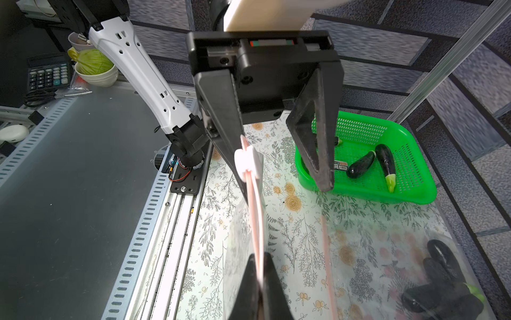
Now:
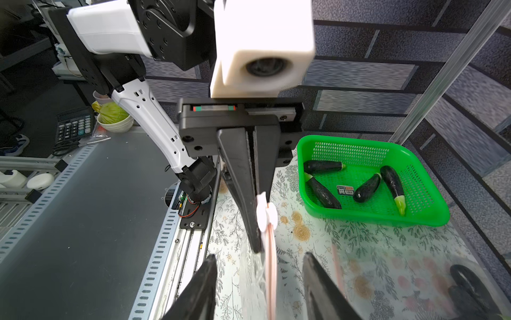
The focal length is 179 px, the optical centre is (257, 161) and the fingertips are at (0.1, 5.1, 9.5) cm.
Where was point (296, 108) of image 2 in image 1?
[321, 44]
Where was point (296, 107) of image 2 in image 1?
[320, 42]
